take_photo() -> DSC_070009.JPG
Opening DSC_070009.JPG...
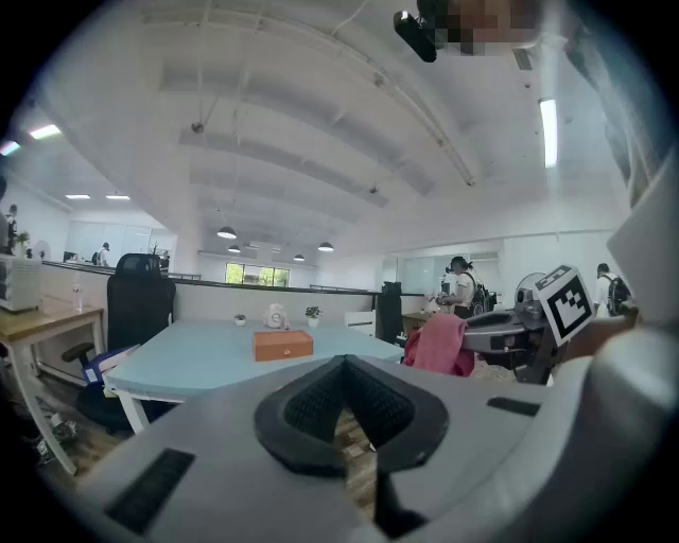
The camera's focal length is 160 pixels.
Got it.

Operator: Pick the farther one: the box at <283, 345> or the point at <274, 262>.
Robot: point at <274, 262>
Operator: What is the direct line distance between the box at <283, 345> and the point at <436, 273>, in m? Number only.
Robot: 5.35
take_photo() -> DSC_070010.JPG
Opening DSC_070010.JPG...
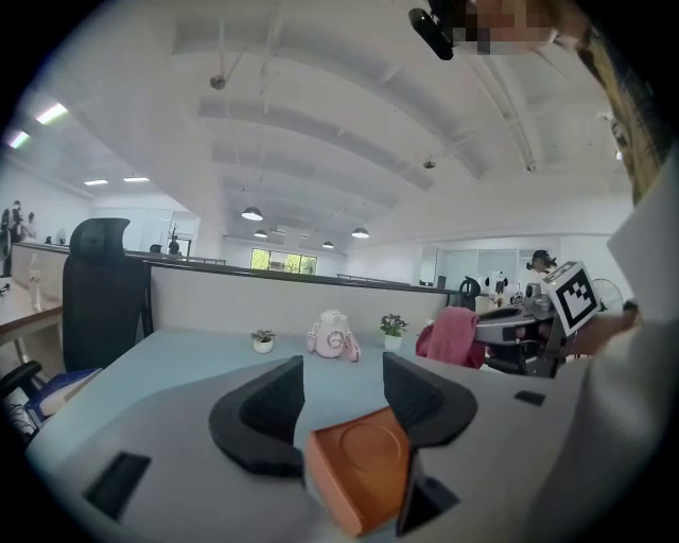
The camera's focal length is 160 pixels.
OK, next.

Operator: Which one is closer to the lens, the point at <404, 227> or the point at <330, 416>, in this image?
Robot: point at <330, 416>
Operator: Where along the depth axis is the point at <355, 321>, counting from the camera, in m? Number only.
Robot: 0.78
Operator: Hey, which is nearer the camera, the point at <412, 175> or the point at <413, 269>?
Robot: point at <412, 175>
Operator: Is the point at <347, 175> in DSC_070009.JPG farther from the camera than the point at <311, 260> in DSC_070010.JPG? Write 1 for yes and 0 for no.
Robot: 0
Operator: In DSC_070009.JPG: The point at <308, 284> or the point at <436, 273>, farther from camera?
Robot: point at <308, 284>
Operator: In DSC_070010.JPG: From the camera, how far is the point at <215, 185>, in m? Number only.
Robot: 3.62
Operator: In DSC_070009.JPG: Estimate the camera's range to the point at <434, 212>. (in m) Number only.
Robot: 3.39
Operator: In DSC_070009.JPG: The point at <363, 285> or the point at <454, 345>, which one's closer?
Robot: point at <454, 345>
